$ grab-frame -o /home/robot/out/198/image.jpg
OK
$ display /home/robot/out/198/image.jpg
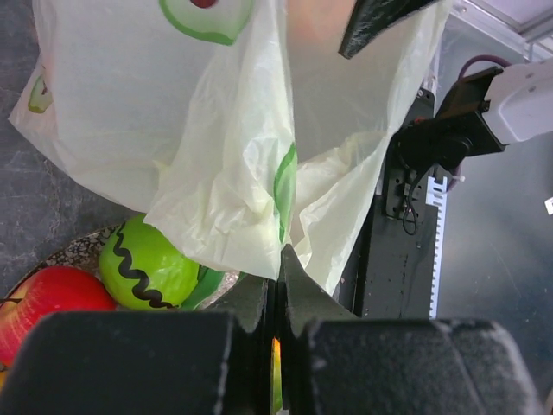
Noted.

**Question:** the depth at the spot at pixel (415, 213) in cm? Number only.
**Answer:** 47.0

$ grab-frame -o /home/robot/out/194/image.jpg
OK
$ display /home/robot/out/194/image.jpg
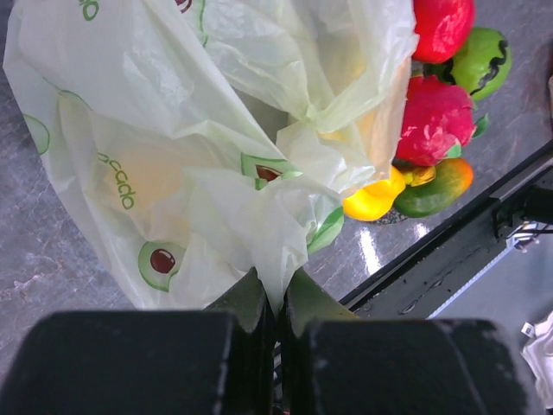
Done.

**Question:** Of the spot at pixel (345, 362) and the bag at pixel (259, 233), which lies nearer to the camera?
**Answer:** spot at pixel (345, 362)

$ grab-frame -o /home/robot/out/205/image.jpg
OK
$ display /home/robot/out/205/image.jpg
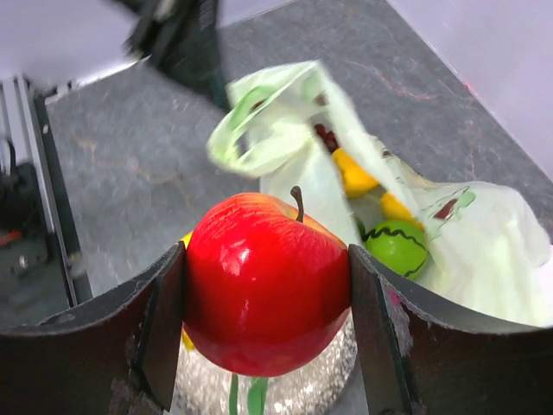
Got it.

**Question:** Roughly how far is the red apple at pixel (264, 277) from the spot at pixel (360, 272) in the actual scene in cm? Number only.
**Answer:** 3.6

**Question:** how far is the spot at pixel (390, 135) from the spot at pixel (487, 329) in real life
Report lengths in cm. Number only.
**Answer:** 54.3

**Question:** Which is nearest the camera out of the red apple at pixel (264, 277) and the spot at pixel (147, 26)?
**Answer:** red apple at pixel (264, 277)

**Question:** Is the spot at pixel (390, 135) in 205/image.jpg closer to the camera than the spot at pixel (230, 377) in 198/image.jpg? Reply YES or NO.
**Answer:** NO.

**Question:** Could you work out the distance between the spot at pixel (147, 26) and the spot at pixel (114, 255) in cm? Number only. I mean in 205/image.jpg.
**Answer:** 35.5

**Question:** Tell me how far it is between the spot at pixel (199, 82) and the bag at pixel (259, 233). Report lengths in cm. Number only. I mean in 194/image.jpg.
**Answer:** 8.1

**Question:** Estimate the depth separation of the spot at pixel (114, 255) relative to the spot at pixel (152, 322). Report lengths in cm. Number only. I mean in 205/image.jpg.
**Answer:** 41.9

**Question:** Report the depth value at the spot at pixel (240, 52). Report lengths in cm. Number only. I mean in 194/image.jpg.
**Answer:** 23.8

